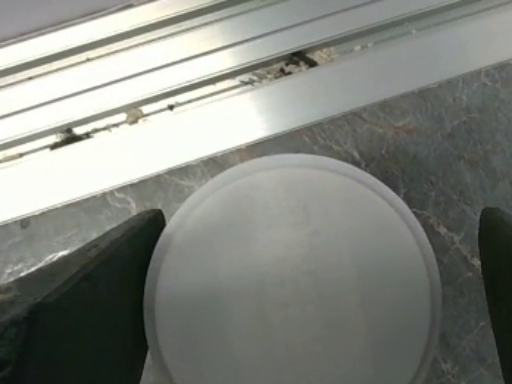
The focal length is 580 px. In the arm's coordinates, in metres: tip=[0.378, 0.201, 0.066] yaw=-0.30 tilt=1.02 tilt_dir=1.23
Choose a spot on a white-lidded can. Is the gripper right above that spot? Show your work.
White-lidded can: at (292, 305)
Going straight down, the gripper lands at: (320, 222)
Gap right in the image ≈ -0.007 m
Gap up in the image ≈ -0.018 m
Image right, in the arm's axes = (cos(yaw), sin(yaw)) = (cos(-0.30), sin(-0.30)) = (0.955, -0.296)
Image up, in the arm's axes = (-sin(yaw), cos(yaw)) = (0.296, 0.955)
Move = gap right * image right + gap up * image up = -0.007 * (0.955, -0.296) + (-0.018) * (0.296, 0.955) = (-0.012, -0.015) m
Target = tip + move = (0.378, 0.201) + (-0.012, -0.015) = (0.366, 0.186) m
Length of the move = sqrt((-0.012)^2 + (-0.015)^2) = 0.019 m
Lined up (within 0.02 m)? 0.019 < 0.02, so yes
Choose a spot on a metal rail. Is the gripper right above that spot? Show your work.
Metal rail: at (292, 90)
Going straight down, the gripper lands at: (320, 222)
Gap right in the image ≈ -0.007 m
Gap up in the image ≈ 0.051 m
Image right, in the arm's axes = (cos(yaw), sin(yaw)) = (cos(-0.30), sin(-0.30)) = (0.955, -0.296)
Image up, in the arm's axes = (-sin(yaw), cos(yaw)) = (0.296, 0.955)
Move = gap right * image right + gap up * image up = -0.007 * (0.955, -0.296) + 0.051 * (0.296, 0.955) = (0.008, 0.051) m
Target = tip + move = (0.378, 0.201) + (0.008, 0.051) = (0.386, 0.252) m
Length of the move = sqrt(0.008^2 + 0.051^2) = 0.052 m
Lined up (within 0.02 m)? 0.052 >= 0.02, so no
